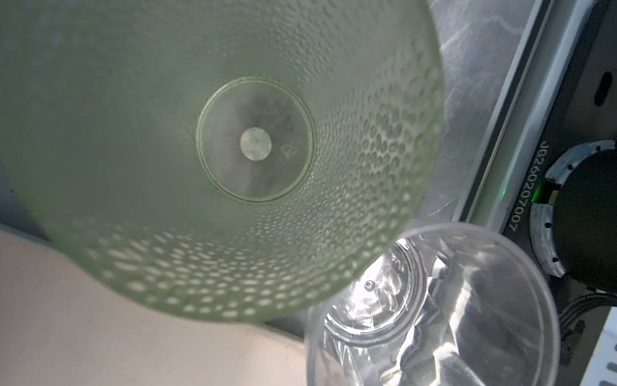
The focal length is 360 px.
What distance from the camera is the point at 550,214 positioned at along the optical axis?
157 mm

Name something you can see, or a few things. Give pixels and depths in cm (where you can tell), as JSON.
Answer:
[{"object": "clear tumbler", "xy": [438, 350]}, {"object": "pale green tumbler", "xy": [215, 127], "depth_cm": 15.8}]

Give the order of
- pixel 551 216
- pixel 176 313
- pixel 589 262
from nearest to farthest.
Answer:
pixel 176 313 < pixel 589 262 < pixel 551 216

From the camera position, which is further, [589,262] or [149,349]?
[149,349]

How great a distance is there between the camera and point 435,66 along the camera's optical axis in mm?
68

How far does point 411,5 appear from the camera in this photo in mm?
69

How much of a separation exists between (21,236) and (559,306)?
24.1cm

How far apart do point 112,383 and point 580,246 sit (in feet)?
0.677

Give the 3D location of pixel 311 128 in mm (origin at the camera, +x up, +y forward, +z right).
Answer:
(26, 161, 2)

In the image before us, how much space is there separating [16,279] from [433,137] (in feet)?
0.554

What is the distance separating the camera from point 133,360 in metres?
0.158

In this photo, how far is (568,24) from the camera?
17.4 cm

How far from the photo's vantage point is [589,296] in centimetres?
16.6

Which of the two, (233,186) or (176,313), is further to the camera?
(233,186)

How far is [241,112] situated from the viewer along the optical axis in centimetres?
15.9

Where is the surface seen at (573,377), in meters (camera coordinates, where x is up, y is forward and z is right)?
(-0.092, 0.177, 0.142)

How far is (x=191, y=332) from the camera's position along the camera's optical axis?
0.524 ft

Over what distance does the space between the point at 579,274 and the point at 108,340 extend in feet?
0.675
